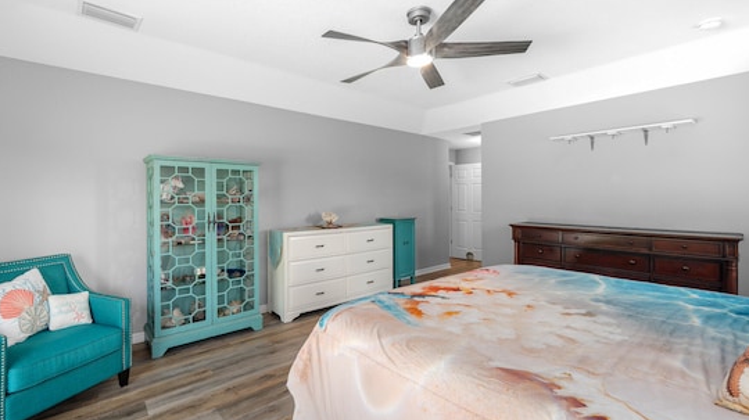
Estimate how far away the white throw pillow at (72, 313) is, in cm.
238.8
